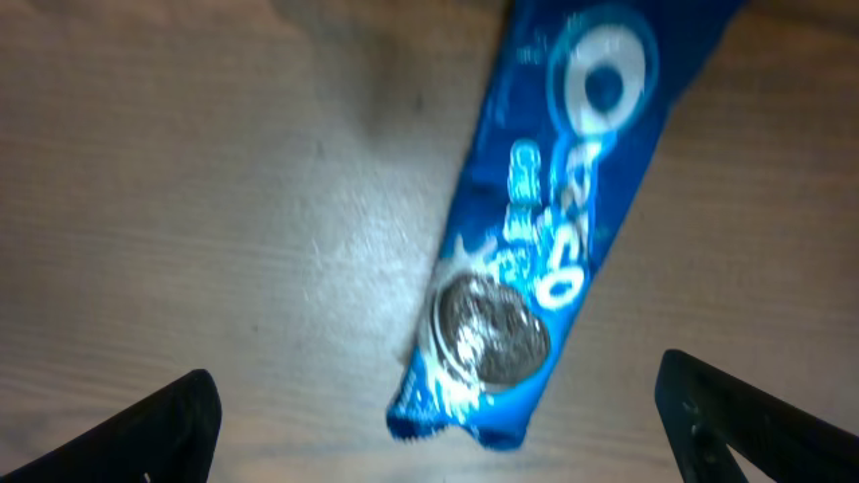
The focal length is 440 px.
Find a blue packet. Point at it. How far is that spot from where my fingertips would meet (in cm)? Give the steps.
Where the fingertips would meet: pixel (424, 399), depth: about 9.5 cm
Blue packet: pixel (600, 59), depth: about 10.8 cm
Forward = object depth - fingertip depth = 10.8 - 9.5 = 1.3 cm
Right of the fingertips: about 4.4 cm
Down from the fingertips: about -8.0 cm
Straight-line distance = sqrt(forward^2 + right^2 + down^2) = sqrt(1.3^2 + 4.4^2 + (-8.0)^2) = 9.2 cm
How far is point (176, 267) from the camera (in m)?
0.182
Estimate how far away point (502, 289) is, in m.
0.141
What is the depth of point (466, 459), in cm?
21.5
